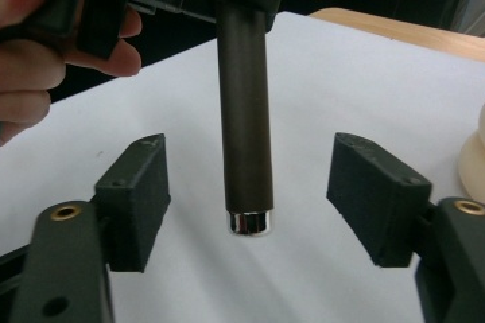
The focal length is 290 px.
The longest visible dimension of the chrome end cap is 0.014 m.
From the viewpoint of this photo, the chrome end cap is 0.106 m away.
